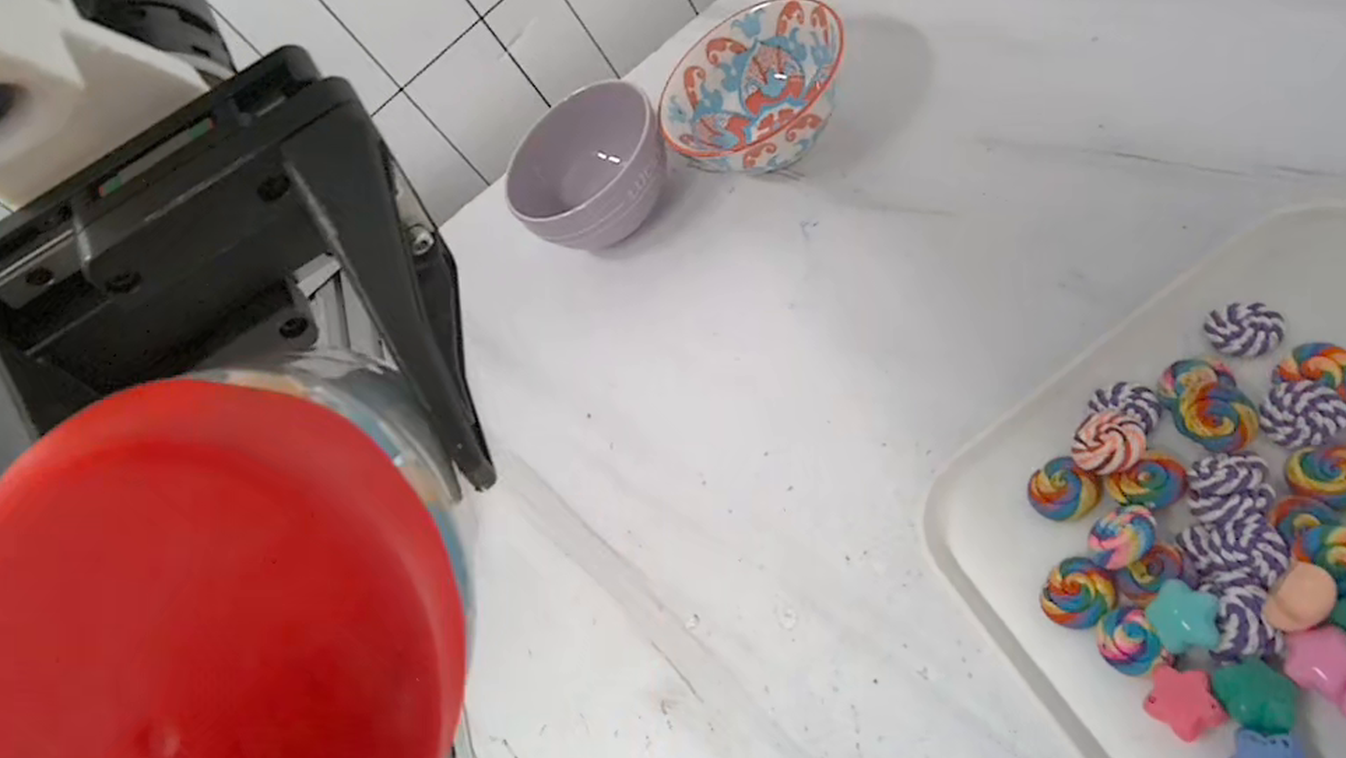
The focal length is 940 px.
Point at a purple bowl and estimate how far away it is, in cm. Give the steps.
Location: (600, 203)
Opposite edges: (532, 229), (652, 110)
Span in the image = sqrt((652 - 532)^2 + (229 - 110)^2) = 169 px
Physical span: about 11.0 cm
Depth = focal length * physical span / span in the image = 940 * 11.0 / 169 = 61.2 cm
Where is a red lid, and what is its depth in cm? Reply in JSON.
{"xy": [181, 617], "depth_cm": 10.3}
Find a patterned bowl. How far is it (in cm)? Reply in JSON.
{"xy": [749, 93], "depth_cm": 62.3}
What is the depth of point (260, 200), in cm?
21.8
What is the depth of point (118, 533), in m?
0.102
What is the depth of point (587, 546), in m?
0.523
